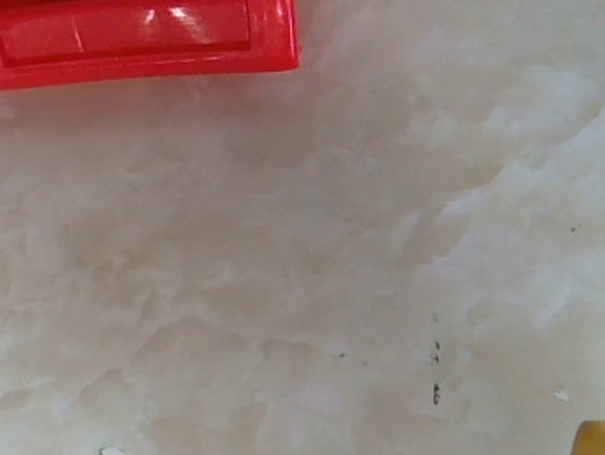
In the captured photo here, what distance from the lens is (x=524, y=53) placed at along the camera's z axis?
24.2 centimetres

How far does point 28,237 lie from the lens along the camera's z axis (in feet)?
0.806

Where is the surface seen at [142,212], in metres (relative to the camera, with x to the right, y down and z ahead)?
(-0.062, -0.006, 0.243)

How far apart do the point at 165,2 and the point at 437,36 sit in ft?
0.340

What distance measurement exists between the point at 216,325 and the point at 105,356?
43 millimetres

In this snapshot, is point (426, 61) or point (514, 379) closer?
point (514, 379)

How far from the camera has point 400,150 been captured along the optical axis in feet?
0.783

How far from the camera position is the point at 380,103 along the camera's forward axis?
0.797 ft

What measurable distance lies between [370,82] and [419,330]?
9.4 centimetres

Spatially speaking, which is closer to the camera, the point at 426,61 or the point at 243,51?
the point at 243,51

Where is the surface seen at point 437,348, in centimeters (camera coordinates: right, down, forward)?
(4.6, 4.1, 22.4)

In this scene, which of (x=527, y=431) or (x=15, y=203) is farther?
(x=15, y=203)

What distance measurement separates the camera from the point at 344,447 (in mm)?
220

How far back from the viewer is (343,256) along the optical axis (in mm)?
233

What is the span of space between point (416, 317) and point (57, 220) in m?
0.141

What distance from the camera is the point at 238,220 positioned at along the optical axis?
239 mm

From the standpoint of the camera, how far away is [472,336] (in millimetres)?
223

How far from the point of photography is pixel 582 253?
8.88 inches

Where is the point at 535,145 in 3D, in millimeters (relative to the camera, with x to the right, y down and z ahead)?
(83, -29, 234)

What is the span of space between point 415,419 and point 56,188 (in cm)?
16.0

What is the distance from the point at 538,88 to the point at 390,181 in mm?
63
